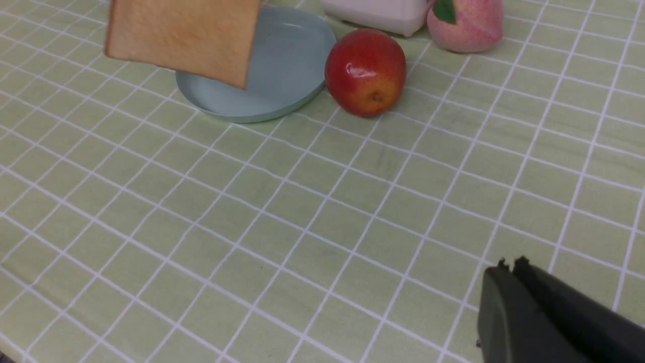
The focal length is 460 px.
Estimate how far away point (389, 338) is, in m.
0.34
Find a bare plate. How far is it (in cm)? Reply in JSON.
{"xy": [294, 42], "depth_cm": 55.1}
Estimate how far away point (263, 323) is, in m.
0.36
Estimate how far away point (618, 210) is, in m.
0.37
